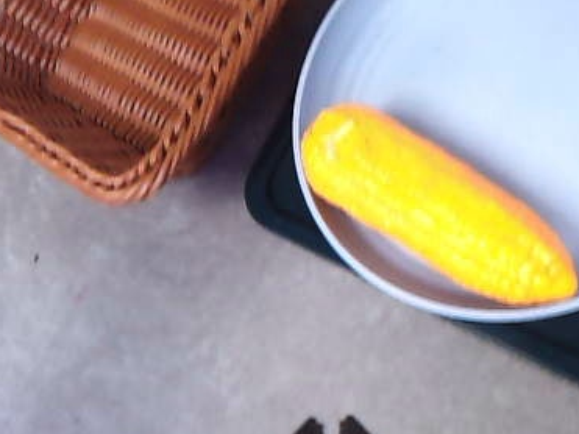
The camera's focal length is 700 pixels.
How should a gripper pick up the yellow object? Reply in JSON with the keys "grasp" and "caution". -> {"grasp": "close the fingers across its narrow width, near the middle", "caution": "avoid pushing against the rim of the dish"}
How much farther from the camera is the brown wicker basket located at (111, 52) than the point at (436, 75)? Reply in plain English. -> The brown wicker basket located at (111, 52) is farther by 8.8 centimeters.
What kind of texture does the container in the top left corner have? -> A woven, wicker-like texture
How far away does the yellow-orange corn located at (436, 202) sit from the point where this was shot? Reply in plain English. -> Roughly 29.0 centimeters from the viewpoint.
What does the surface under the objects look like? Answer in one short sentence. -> It is a plain grey surface with a slightly mottled look.
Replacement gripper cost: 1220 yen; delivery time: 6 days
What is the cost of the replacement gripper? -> 1220 yen
